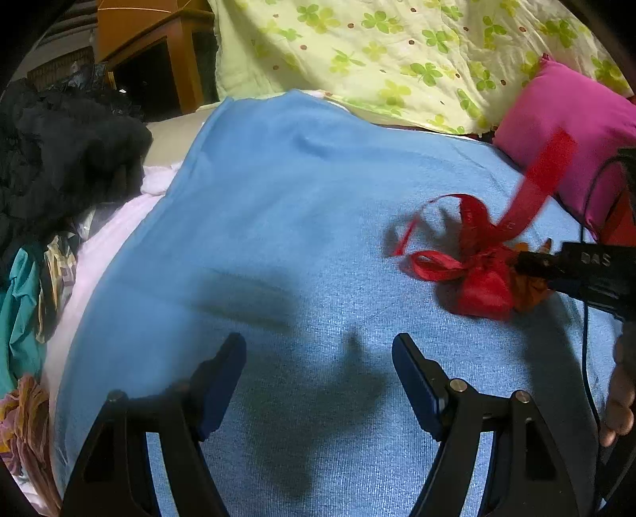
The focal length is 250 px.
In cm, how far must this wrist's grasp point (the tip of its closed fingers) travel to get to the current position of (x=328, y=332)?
3.9

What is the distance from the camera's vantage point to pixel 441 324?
0.162m

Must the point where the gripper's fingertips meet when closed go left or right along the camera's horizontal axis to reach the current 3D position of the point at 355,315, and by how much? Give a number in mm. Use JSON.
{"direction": "right", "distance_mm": 28}

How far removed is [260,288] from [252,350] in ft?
0.178

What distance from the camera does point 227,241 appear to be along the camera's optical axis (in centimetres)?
23.5

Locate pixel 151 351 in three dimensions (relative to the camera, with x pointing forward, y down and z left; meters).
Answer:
(0.158, 0.065, 0.136)

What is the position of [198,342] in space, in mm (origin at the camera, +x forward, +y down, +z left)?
(165, 54, 91)

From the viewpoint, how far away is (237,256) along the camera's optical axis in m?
0.221

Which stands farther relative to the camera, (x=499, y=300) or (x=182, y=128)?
(x=182, y=128)

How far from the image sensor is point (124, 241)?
10.54 inches

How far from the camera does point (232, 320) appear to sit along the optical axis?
0.583 ft

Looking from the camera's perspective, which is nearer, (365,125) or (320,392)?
(320,392)

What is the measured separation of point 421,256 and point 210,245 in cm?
20.7

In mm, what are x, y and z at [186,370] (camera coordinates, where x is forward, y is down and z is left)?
(150, 72, 96)

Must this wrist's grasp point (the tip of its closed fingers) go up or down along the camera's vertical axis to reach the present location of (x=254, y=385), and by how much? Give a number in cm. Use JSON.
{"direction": "down", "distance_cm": 4.0}

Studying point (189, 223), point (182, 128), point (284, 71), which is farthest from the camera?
point (284, 71)

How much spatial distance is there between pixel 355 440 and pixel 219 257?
0.636ft

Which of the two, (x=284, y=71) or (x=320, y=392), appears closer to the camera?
(x=320, y=392)

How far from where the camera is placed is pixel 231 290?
19.7 centimetres

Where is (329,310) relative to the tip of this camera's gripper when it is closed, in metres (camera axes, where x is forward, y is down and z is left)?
(0.049, -0.006, -0.009)

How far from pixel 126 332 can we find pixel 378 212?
0.916ft

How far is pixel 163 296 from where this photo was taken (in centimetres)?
19.5

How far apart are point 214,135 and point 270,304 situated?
36.9 centimetres

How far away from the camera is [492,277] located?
0.146m

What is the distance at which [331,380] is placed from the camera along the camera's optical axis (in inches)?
5.73

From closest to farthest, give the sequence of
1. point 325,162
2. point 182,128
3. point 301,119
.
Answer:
point 325,162, point 301,119, point 182,128

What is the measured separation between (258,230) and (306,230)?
50 millimetres
